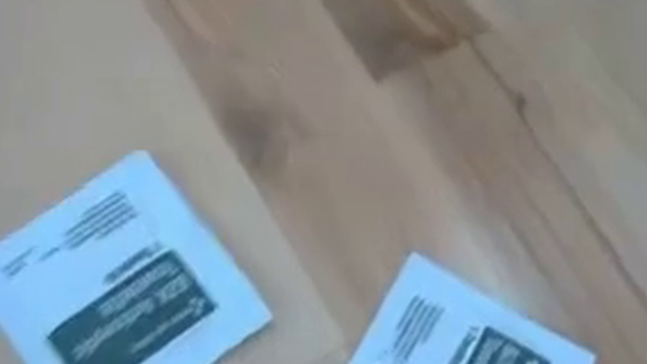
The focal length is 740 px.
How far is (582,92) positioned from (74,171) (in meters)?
0.142

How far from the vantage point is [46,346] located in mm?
191

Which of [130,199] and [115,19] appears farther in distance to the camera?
[115,19]

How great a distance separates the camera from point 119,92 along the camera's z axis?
0.709ft

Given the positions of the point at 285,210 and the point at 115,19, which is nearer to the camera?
the point at 285,210

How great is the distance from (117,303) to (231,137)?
0.053 meters

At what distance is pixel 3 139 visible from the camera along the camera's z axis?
21.2cm

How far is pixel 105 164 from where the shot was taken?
20.9 cm

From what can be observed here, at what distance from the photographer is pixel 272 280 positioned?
0.197 meters

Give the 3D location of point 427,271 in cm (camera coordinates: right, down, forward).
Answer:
(2.8, 2.4, 19.6)

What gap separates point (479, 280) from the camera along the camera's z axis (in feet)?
0.640

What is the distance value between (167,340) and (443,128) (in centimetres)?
9.3

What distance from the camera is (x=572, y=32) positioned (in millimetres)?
222

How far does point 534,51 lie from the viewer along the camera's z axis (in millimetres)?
220

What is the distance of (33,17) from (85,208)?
0.190 ft

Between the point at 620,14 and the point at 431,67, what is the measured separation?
6.3cm

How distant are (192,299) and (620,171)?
123mm

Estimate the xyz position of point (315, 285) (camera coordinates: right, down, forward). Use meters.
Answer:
(-0.002, 0.027, 0.196)

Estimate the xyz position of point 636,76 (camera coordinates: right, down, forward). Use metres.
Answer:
(0.095, -0.033, 0.217)

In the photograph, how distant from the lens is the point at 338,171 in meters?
0.207
